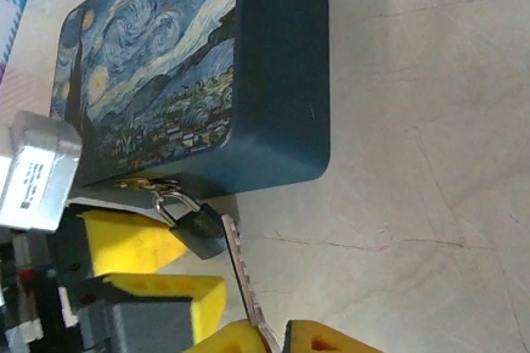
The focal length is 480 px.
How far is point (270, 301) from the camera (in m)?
0.256
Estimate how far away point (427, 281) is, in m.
0.204
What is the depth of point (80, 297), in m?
0.196
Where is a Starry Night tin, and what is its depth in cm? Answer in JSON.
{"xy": [193, 69], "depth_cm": 21.7}
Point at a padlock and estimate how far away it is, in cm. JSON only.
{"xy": [198, 228], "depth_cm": 27.0}
